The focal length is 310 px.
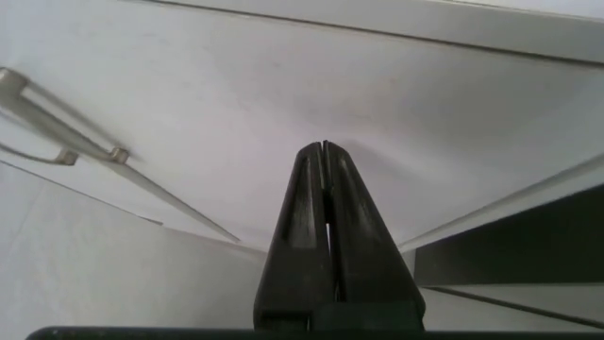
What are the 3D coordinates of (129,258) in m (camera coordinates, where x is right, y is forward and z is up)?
(-0.520, 0.937, -0.275)

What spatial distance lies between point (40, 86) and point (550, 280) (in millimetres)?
509

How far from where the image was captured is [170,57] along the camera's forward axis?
0.121 meters

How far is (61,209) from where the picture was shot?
0.994 meters

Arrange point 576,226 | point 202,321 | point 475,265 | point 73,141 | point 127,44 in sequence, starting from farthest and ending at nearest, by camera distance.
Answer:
1. point 202,321
2. point 475,265
3. point 576,226
4. point 73,141
5. point 127,44

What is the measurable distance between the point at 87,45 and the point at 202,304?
2.973 feet

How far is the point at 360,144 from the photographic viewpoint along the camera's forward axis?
14.7 centimetres

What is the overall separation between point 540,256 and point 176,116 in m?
0.449

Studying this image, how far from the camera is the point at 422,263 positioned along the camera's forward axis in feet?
2.682

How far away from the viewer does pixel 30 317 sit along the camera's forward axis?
2.943 ft

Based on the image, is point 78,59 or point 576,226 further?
point 576,226

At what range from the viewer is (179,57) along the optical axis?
0.120m

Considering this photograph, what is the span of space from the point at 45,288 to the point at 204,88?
3.732 feet

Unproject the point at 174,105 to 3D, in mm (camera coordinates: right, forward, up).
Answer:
(-63, 154, 31)

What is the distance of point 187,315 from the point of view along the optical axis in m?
0.882

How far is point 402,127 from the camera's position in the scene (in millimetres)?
128

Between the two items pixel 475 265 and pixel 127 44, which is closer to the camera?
pixel 127 44

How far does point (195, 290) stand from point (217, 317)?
0.332ft

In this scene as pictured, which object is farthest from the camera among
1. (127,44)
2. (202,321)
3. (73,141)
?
(202,321)

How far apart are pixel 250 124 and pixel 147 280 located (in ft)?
3.098

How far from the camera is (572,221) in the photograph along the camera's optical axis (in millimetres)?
337

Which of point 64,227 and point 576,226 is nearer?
point 576,226

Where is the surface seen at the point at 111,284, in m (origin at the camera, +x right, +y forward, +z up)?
(-0.563, 0.915, -0.349)
